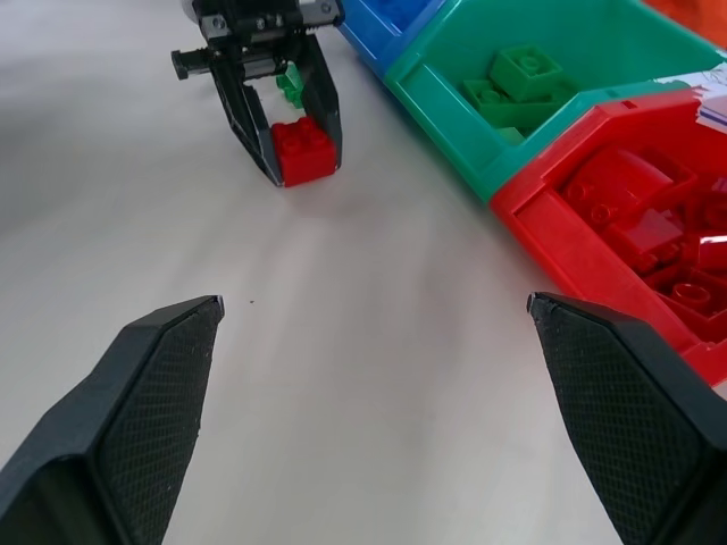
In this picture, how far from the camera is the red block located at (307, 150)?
25.1 centimetres
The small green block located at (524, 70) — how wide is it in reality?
4.4 centimetres
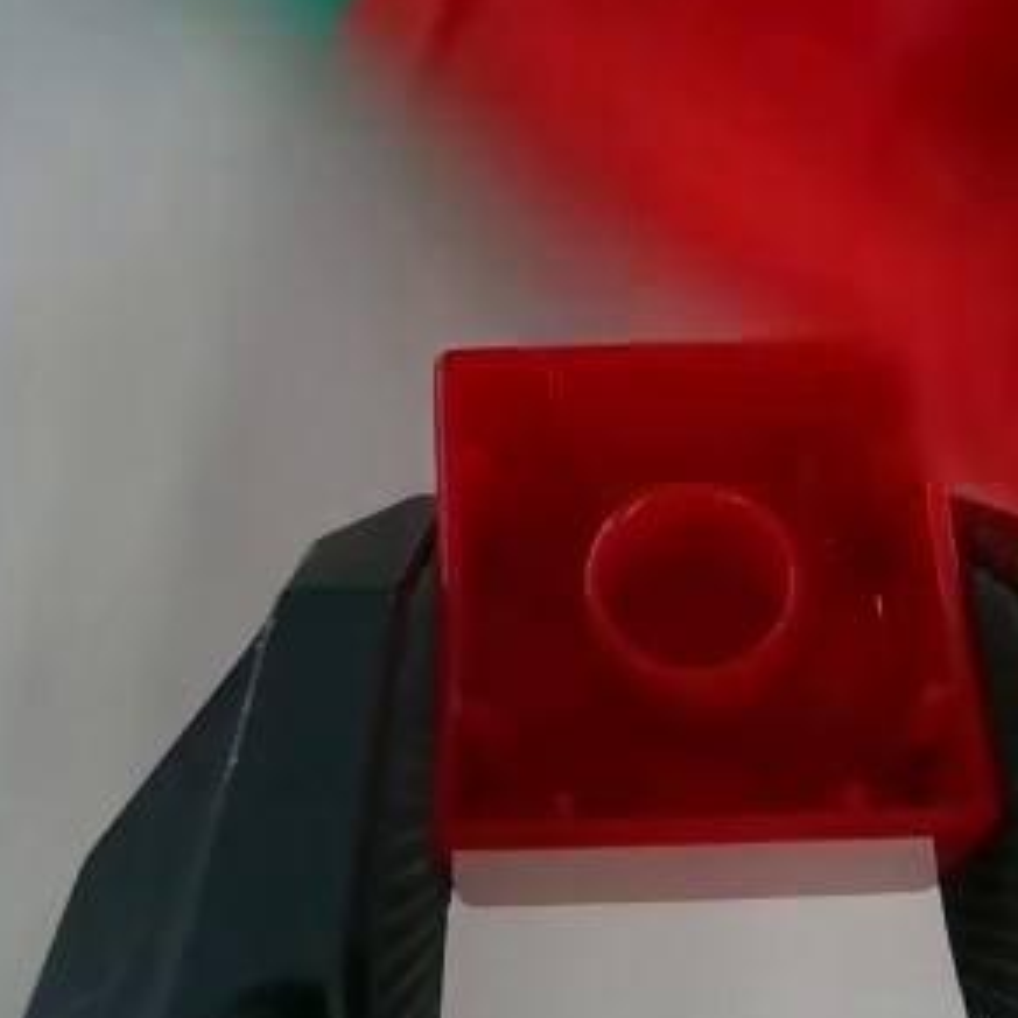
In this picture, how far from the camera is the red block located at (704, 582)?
8.3 centimetres
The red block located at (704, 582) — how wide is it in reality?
2.9 centimetres
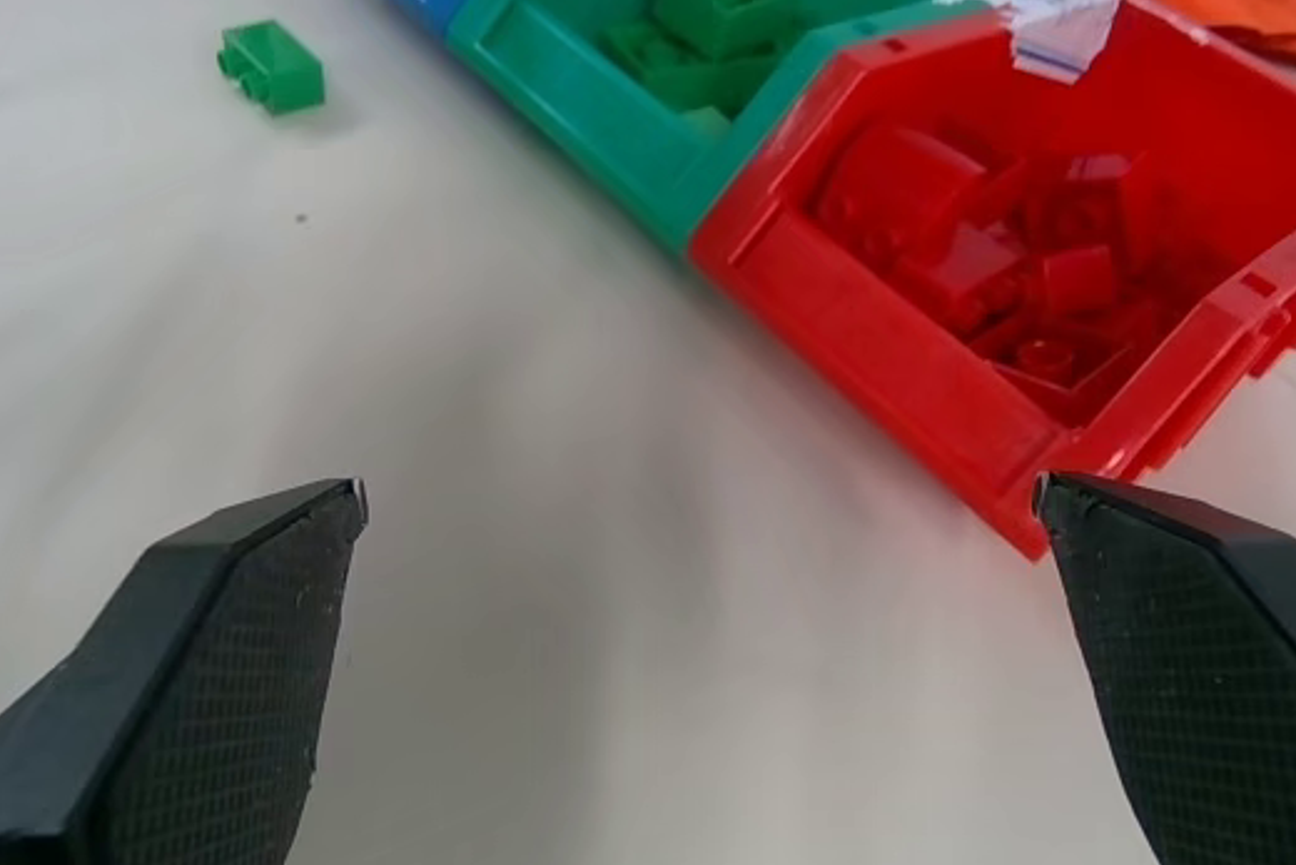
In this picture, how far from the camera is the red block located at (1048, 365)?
24.9 centimetres
